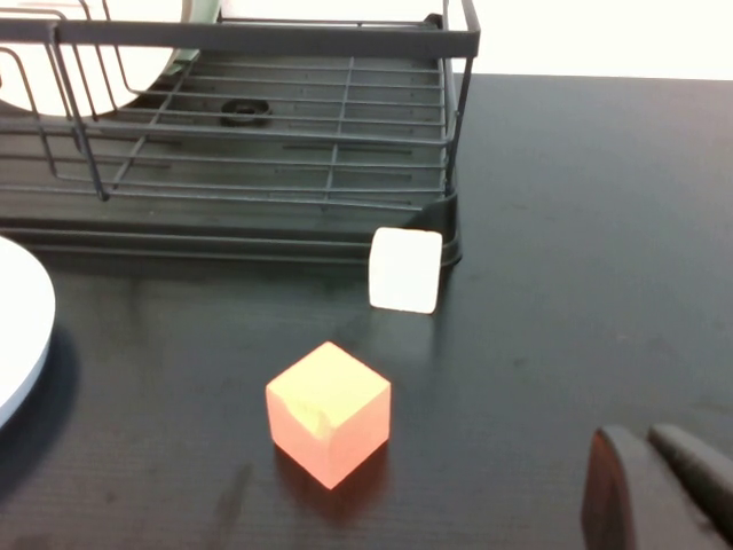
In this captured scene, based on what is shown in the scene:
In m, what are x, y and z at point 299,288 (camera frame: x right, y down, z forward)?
(-0.037, -0.001, 0.395)

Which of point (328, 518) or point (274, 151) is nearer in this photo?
point (328, 518)

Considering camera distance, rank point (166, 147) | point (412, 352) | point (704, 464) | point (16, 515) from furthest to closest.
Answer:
point (166, 147)
point (412, 352)
point (16, 515)
point (704, 464)

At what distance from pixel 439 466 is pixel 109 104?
362 mm

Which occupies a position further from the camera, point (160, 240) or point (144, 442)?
point (160, 240)

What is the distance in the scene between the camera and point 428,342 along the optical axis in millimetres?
368

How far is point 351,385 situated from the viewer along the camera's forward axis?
0.971 feet

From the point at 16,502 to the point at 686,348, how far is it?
13.05 inches

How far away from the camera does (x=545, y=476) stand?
0.311 metres

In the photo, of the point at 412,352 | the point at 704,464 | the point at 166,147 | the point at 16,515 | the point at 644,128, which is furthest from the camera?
the point at 644,128

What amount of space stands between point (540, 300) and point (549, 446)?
0.329 ft

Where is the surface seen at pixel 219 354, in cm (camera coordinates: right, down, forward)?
(-7.4, 3.3, 35.5)

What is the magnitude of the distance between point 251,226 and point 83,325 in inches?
4.30

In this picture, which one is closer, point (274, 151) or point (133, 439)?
point (133, 439)

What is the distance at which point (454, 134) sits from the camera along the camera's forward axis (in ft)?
1.316

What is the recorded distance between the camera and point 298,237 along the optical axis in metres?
0.416

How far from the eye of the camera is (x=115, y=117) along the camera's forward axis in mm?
511

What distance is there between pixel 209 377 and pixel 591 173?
12.37 inches

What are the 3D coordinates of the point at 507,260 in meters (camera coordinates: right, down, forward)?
(0.088, -0.018, 0.423)

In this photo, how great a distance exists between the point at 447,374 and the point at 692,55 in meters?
0.491

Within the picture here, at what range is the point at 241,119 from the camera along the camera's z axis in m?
0.508

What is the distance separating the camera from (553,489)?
30.6 cm

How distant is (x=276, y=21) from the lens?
0.641 meters
